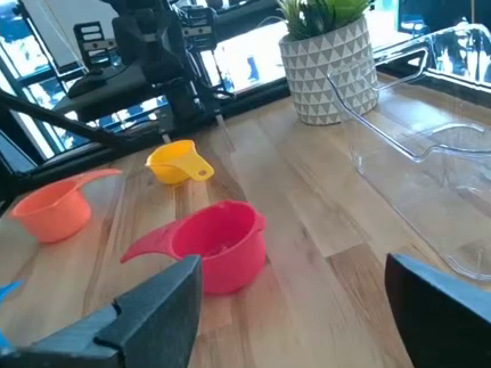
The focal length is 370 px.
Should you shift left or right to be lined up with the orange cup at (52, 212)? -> Left.
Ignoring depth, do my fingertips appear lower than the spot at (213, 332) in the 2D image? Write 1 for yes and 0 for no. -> 0.
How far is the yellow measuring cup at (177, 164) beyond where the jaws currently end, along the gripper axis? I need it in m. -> 0.379 m.
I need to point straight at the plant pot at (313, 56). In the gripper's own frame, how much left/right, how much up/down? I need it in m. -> 0.056 m right and 0.069 m up.
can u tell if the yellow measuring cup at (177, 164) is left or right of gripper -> Left.
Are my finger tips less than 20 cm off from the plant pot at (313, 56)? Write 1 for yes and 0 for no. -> 0
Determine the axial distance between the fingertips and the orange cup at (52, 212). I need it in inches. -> 13.1 in.
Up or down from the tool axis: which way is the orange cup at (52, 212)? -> Down.
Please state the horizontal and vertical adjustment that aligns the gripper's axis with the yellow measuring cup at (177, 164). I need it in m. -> 0.125 m left and 0.065 m down.
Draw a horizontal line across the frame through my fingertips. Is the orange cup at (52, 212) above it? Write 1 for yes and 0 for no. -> 1.
